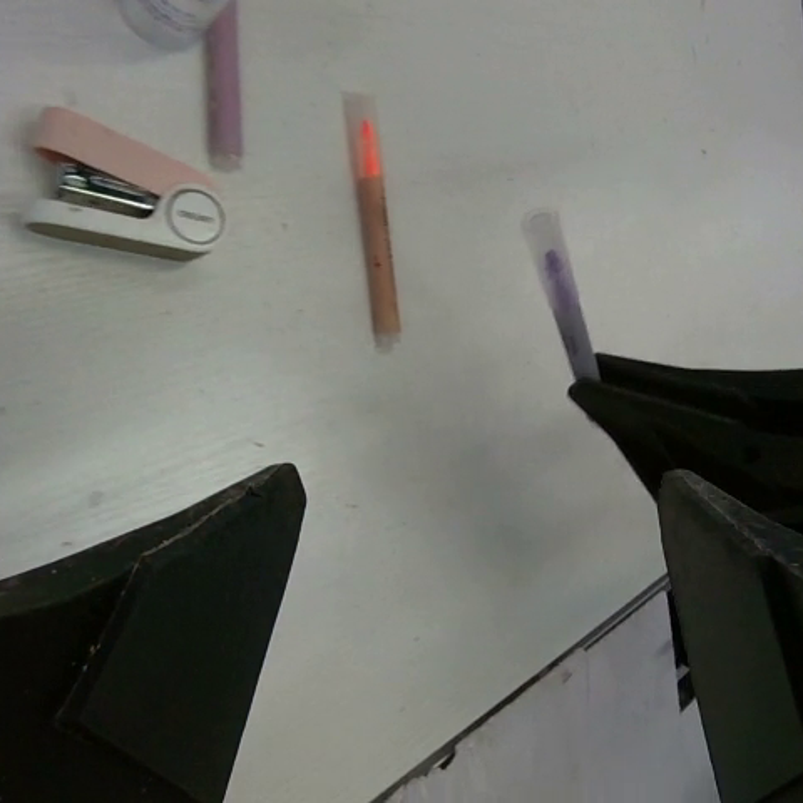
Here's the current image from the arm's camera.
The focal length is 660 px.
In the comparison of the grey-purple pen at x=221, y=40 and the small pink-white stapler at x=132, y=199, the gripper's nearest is the small pink-white stapler.
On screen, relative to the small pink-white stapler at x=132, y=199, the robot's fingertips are lower.
